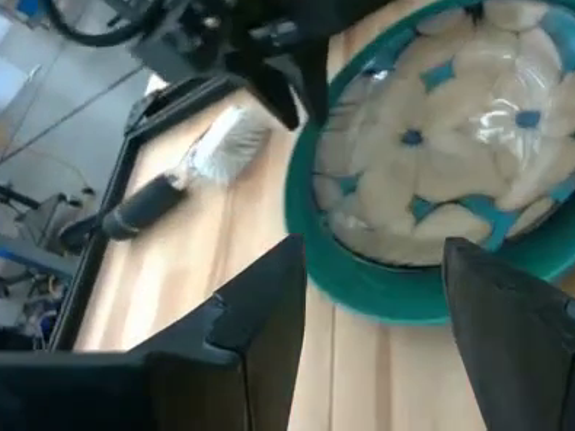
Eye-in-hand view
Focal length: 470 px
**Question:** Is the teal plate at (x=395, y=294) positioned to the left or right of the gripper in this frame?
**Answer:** right

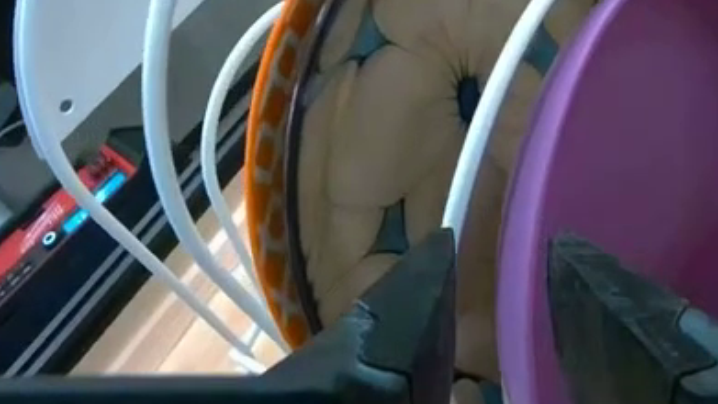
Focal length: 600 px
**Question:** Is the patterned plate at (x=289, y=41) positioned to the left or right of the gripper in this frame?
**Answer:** left

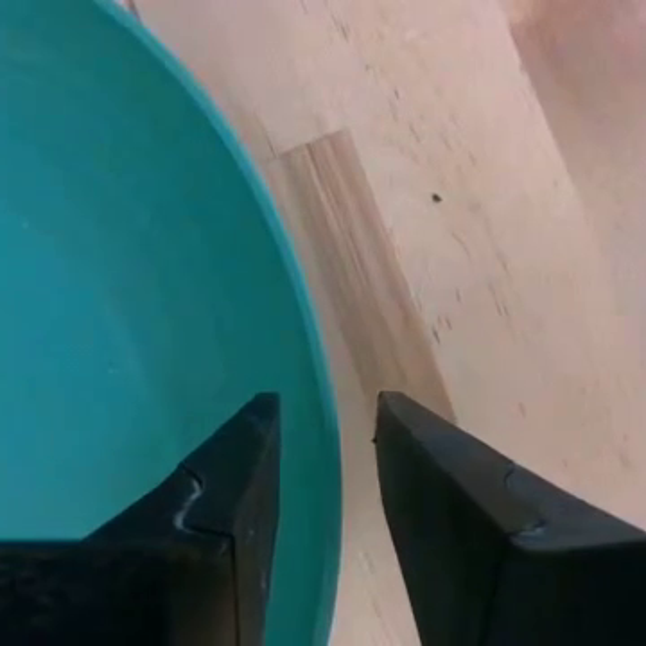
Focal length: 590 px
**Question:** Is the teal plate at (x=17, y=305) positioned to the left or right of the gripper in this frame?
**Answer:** left

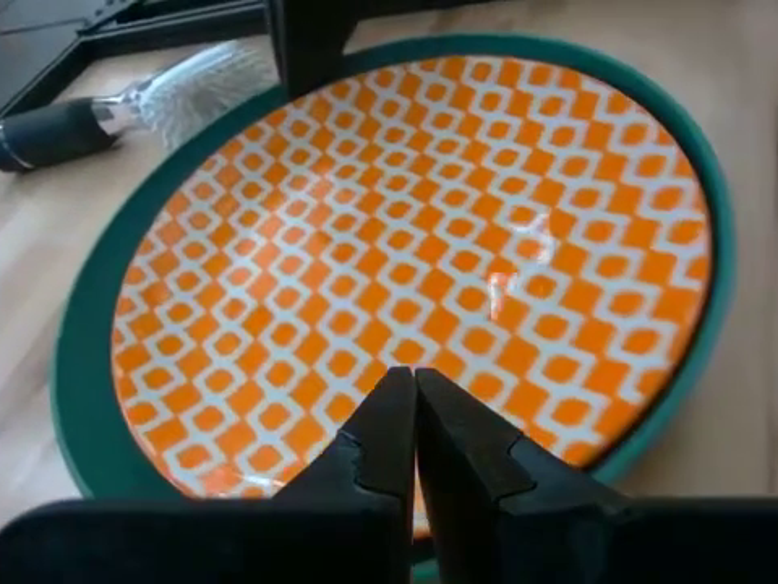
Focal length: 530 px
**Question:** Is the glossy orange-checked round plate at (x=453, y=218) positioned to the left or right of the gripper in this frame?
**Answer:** right

